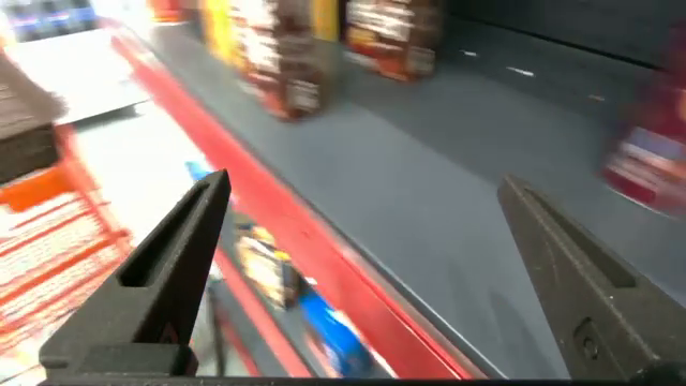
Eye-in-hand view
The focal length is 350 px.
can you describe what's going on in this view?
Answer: two black gripper fingers reach in over a dark grey shelf with a red front edge, and the picture is pretty blurry. a couple of brown patterned packages stand toward the back and a dark red item sits off to the right. down on the left there's an orange-red rack or basket, plus some more colorful items below the shelf edge.
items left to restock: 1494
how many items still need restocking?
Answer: 1494 items
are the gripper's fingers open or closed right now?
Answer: they're open, with a wide gap between them.
Which is at a greater distance from the camera, the grey shelf at (450, 139) or the surface at (654, 238)?
Answer: The grey shelf at (450, 139).
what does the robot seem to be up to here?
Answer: it looks like it's picking or placing products on a store-style shelf.
